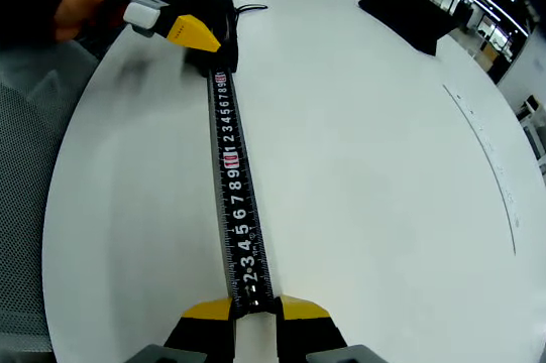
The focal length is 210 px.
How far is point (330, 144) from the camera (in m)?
0.163
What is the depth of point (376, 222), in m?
0.139
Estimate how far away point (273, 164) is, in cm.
15.8
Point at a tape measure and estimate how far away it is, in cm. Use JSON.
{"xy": [246, 264], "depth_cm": 11.9}
